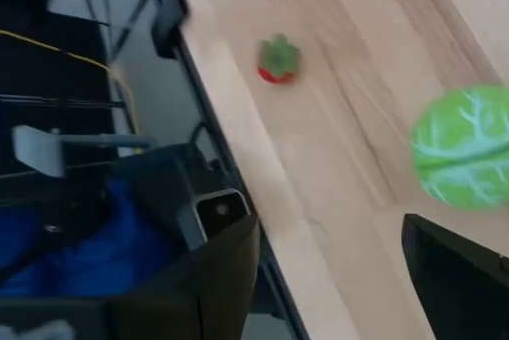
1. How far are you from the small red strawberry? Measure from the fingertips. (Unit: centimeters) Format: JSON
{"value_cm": 13.8}
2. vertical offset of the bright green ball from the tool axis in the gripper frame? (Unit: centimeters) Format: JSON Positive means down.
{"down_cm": -2.6}
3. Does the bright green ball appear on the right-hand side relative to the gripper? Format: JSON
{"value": true}
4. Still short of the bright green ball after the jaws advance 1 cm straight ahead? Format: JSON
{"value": true}
